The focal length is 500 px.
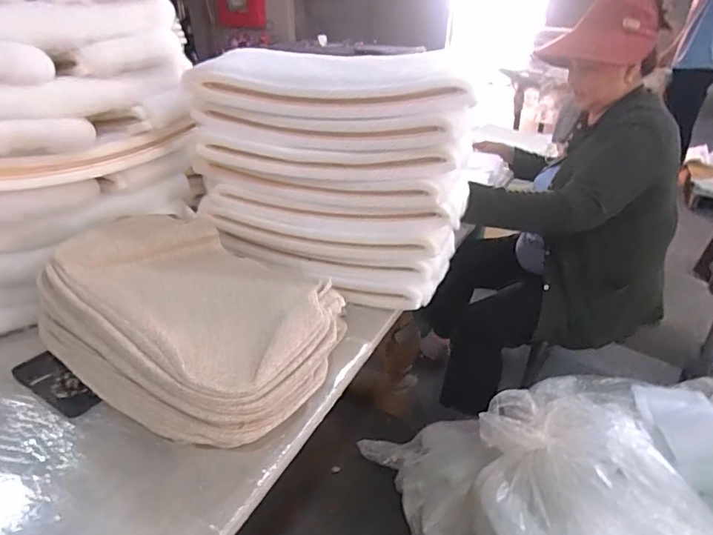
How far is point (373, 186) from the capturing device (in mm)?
847

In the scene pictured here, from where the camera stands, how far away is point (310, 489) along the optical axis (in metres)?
1.56

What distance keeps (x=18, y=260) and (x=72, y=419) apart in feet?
1.00

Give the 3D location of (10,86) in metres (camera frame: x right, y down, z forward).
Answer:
(-0.481, -0.251, 0.695)

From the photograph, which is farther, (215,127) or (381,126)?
(215,127)

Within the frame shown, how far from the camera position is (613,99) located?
1251 millimetres

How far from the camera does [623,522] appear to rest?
0.77 meters

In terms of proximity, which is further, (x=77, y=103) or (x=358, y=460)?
(x=358, y=460)

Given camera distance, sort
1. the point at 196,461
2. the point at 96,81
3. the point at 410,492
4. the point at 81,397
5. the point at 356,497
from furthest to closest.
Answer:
the point at 356,497 → the point at 410,492 → the point at 96,81 → the point at 81,397 → the point at 196,461

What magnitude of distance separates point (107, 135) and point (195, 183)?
432 mm

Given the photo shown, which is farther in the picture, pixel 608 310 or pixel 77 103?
pixel 608 310

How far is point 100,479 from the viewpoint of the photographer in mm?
618

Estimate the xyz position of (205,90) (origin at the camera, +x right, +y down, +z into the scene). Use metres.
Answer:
(-0.249, -0.293, 0.827)

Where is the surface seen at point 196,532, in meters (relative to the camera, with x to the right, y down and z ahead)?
(-0.183, 0.302, 0.571)

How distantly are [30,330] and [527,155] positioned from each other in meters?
1.58

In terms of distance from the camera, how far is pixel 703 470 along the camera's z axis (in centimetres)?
92.0

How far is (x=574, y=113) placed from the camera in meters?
1.35

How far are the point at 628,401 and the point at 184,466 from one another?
3.353ft

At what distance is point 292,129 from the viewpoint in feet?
2.74

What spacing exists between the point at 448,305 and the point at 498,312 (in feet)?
1.06

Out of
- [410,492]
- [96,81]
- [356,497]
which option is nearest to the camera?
[96,81]

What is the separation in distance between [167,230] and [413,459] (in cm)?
86.4

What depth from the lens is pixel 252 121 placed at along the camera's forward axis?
0.85 metres
